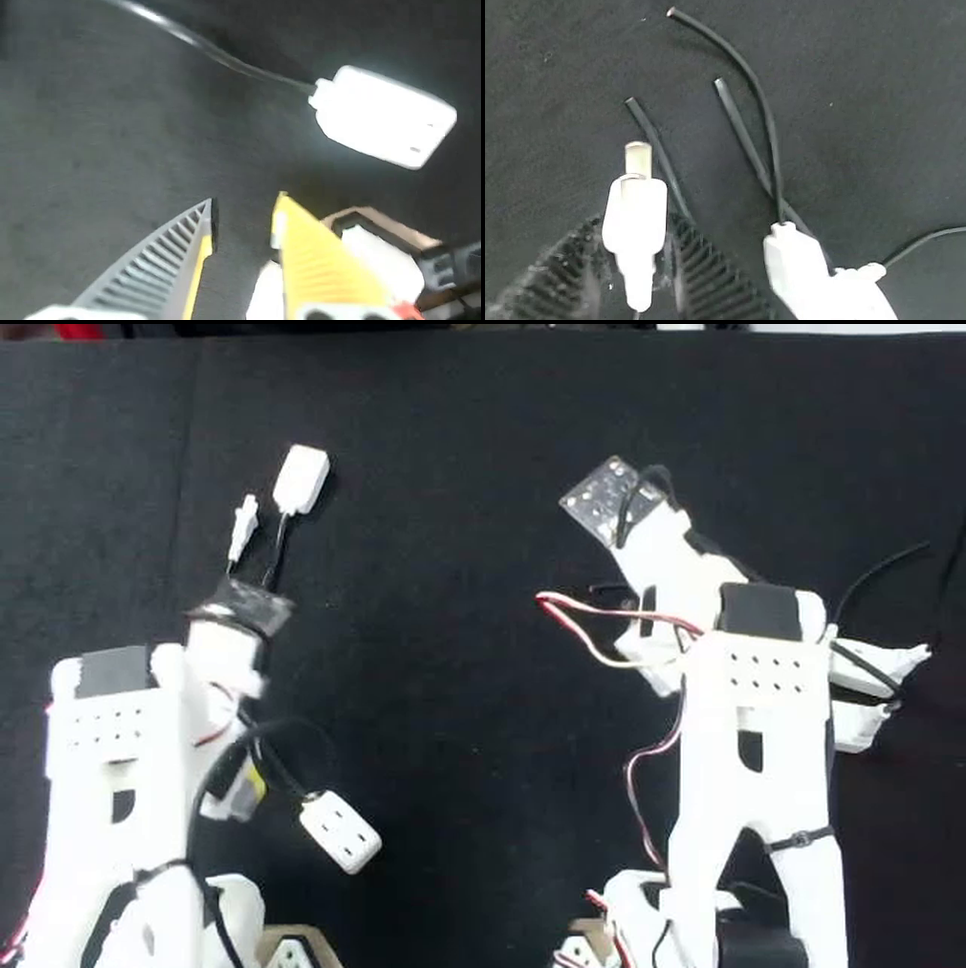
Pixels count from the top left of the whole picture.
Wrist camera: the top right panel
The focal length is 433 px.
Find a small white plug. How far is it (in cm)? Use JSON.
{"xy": [634, 221], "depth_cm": 12.1}
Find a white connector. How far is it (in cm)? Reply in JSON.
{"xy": [798, 273], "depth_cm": 21.3}
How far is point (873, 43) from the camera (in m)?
0.228
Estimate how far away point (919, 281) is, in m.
0.268
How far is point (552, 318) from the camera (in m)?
0.092
